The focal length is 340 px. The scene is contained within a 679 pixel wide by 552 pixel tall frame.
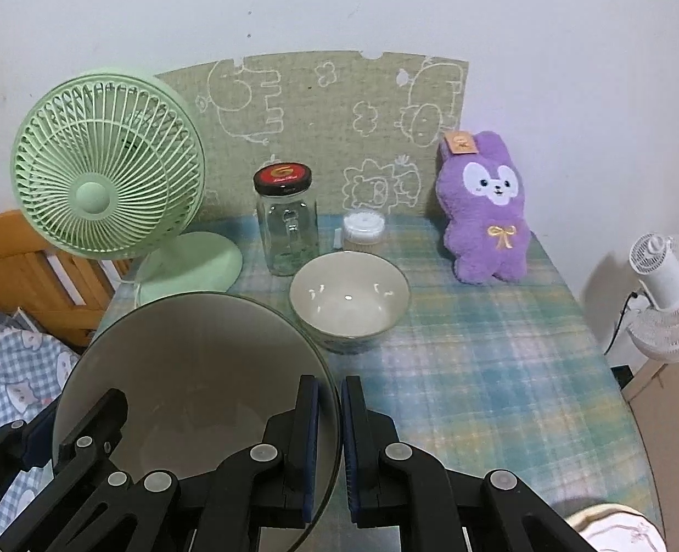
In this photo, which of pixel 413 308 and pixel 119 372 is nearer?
pixel 119 372

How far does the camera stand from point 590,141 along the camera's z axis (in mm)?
448

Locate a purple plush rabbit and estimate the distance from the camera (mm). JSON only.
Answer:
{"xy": [488, 214], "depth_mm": 417}

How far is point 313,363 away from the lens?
122 millimetres

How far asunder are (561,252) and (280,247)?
23.04 inches

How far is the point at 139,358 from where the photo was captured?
0.133 meters

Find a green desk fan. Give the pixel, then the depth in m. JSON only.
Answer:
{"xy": [109, 198], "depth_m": 0.249}

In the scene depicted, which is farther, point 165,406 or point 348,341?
point 348,341

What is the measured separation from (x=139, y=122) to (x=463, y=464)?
16.48 inches

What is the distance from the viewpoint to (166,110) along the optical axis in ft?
0.778

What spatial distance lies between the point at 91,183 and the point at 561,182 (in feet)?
2.258

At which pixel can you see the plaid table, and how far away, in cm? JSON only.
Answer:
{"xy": [467, 373], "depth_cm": 34.4}

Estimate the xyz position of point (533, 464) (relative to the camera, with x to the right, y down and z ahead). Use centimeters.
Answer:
(19.6, 18.3, 25.8)

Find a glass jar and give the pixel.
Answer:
(286, 226)

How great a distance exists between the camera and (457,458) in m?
0.273

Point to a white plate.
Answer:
(626, 544)

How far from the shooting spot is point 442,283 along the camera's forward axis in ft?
1.487

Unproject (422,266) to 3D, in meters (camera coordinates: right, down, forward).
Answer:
(0.120, -0.014, 0.480)

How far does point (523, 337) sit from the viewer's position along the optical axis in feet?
1.244

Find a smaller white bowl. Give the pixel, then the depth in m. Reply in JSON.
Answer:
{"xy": [348, 302], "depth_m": 0.384}

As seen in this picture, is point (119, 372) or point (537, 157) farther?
point (537, 157)

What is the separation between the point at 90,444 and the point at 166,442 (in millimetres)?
53

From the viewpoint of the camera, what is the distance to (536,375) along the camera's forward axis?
0.336m
